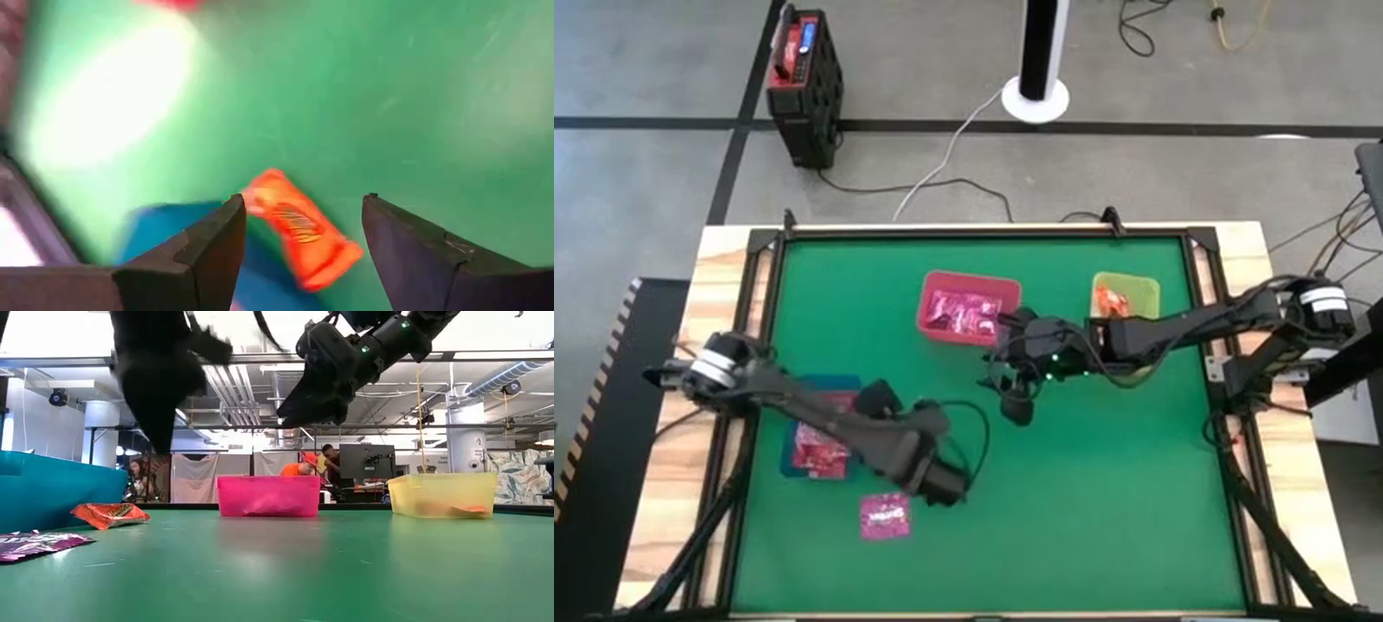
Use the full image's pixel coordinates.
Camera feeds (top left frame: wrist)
pre-approach end effector alignment for the blue bin at pixel 159,228: 3.4 inches left and 1.8 inches down
Euclidean distance to the orange packet at pixel 299,229 from fingertips: 2.9 inches
